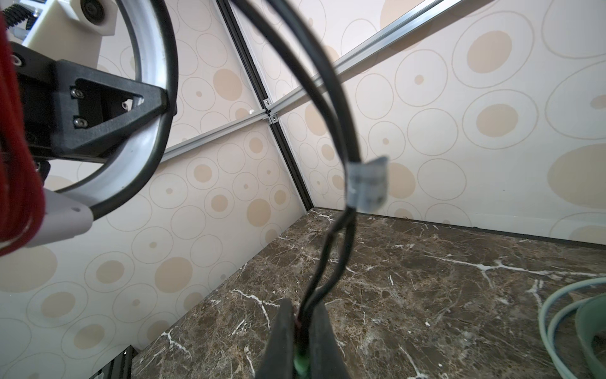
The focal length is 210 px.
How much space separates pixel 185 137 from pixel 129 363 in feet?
1.977

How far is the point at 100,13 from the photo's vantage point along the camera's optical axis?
0.622 ft

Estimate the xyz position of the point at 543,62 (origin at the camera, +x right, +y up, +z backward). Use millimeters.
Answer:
(360, 174, -317)

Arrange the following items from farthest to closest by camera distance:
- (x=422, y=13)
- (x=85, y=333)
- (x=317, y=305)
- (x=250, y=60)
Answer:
(x=250, y=60) > (x=85, y=333) > (x=422, y=13) > (x=317, y=305)

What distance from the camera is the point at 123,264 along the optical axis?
1.985 ft

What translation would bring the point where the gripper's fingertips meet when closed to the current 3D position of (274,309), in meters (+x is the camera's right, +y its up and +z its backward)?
(-0.066, -0.223, -0.410)

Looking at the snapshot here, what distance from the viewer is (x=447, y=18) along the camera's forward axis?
368 mm

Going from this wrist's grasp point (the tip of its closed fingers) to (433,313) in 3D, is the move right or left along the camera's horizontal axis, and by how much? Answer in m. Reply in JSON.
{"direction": "right", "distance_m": 0.219}

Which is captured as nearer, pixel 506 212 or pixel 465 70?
pixel 465 70

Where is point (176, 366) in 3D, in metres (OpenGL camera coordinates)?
(-0.284, -0.380, -0.479)

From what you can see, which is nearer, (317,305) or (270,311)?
(317,305)

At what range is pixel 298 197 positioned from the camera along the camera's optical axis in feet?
3.159

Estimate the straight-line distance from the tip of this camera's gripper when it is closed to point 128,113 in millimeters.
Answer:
187

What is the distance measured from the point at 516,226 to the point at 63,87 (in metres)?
0.692

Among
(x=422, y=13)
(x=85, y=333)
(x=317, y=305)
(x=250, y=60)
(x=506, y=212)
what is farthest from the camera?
(x=250, y=60)

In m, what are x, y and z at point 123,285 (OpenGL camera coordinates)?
(-0.511, -0.264, -0.605)

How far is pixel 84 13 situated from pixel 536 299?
61.7cm

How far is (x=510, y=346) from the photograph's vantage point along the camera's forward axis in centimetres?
27.8

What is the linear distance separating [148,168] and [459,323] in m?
0.446

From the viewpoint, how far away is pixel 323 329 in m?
0.071

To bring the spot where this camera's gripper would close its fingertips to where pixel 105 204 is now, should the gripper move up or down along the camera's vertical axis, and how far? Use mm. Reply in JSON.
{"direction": "up", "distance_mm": 39}

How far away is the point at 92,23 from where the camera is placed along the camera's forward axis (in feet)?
0.607

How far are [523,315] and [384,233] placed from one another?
0.294 m

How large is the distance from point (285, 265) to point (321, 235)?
14.7cm

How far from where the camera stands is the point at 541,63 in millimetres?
319

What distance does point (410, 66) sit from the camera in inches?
17.51

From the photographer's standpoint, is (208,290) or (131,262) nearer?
(131,262)
